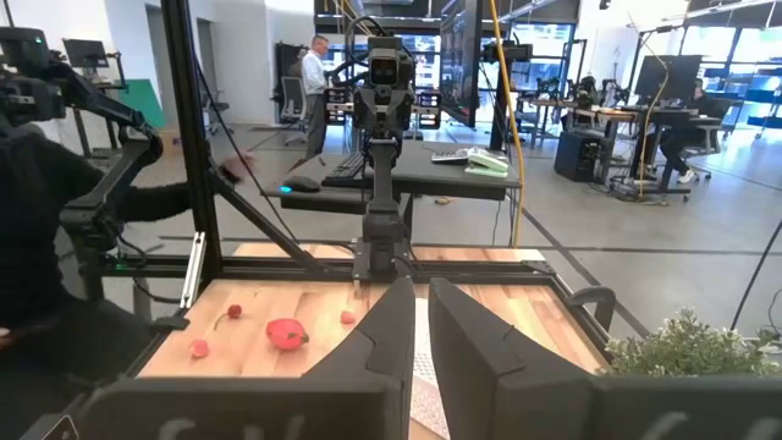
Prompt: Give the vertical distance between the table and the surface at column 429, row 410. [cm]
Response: 0.0 centimetres.

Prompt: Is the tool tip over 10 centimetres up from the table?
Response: Yes.

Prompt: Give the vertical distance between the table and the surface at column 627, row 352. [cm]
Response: 15.1 centimetres.

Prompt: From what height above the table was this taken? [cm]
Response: 41.1 centimetres.

